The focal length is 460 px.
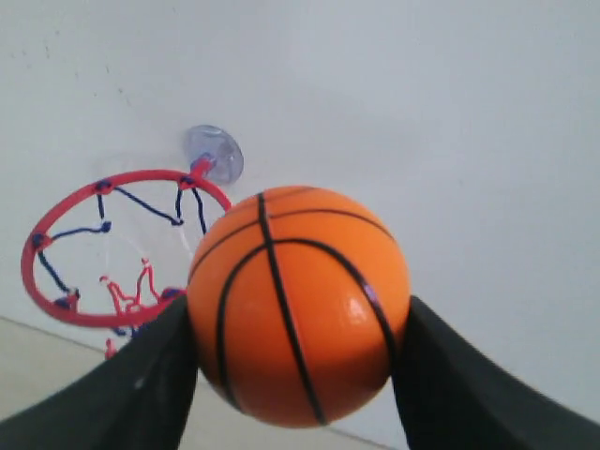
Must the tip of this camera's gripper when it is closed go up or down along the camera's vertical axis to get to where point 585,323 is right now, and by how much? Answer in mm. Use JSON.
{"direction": "down", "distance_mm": 35}

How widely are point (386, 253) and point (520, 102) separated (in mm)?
148

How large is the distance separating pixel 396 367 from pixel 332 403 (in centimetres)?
4.1

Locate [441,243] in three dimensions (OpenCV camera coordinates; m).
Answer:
(0.082, 0.021, 0.266)

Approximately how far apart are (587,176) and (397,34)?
0.367 feet

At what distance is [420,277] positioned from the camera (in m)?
0.282

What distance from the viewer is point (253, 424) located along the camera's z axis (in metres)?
0.066

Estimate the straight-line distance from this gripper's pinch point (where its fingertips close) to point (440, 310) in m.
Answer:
0.195

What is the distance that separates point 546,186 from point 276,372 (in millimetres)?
198

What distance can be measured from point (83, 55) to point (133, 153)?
2.55 inches

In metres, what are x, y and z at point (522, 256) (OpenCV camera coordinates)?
(0.122, 0.028, 0.253)

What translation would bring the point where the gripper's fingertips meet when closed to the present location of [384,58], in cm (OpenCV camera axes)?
(4.2, -10.3, 10.3)

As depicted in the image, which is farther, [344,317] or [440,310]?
[440,310]

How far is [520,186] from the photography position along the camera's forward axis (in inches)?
9.19

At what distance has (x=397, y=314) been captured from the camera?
10.1cm

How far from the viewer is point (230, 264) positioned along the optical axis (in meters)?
0.099

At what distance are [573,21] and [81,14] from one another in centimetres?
25.1

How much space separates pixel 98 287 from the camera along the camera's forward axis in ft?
1.267

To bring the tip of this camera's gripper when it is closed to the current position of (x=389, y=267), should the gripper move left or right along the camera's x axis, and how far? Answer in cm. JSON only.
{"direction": "right", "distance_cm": 2.1}

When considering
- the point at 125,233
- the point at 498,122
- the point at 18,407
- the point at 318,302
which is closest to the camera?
the point at 318,302

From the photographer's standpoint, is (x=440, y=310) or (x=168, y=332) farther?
(x=440, y=310)

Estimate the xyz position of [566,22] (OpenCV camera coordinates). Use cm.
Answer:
(11.0, -7.6, 19.2)

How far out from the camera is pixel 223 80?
0.259 m

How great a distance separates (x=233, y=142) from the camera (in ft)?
0.905

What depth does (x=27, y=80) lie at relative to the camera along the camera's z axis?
1.001 feet

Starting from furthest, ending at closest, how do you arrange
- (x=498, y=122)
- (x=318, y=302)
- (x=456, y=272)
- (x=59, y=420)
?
(x=456, y=272)
(x=498, y=122)
(x=318, y=302)
(x=59, y=420)

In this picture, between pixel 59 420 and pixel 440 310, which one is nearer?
pixel 59 420
